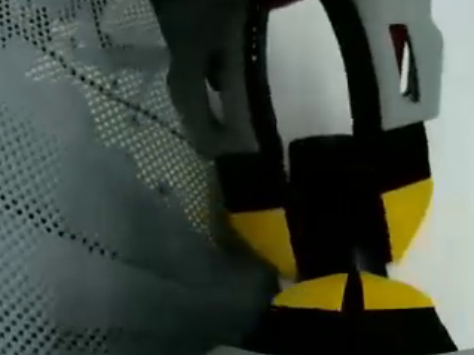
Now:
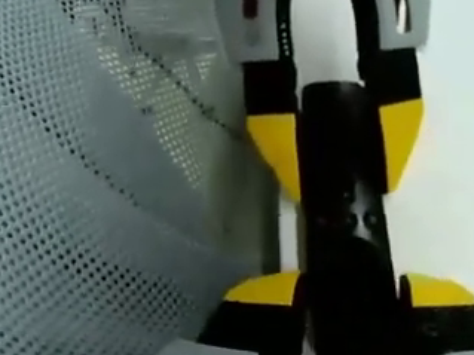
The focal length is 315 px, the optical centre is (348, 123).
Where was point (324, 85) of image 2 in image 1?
[313, 139]
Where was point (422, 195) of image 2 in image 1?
[429, 258]
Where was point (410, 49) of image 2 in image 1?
[418, 123]
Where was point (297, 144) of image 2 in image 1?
[290, 233]
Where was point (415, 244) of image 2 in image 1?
hidden
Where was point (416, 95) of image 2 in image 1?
[422, 172]
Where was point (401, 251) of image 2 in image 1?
hidden
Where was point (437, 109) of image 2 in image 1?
[439, 153]
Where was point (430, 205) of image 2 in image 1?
[437, 268]
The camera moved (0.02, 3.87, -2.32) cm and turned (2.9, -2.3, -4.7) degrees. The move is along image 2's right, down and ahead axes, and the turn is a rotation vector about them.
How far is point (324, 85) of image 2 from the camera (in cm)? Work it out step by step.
Same point in image 1: (313, 139)
Lens distortion: small
Without the rotation = (313, 139) rotated by (-2.9, 2.3, 4.7) degrees = (324, 153)
Parallax in y = 153 - 85 = 68 px
Pixels from centre = 153 - 123 = 30 px
Depth = (focal length * move down - pixels from centre * move ahead) / parallax = (315 * 3.87 - 30 * (-2.32)) / 68 = (1219.05 - (-69.6)) / 68 = 1288.65 / 68 = 19.0 cm
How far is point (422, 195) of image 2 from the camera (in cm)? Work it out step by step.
Same point in image 1: (429, 258)
Lens distortion: too large to triangulate
Depth: about 15.9 cm
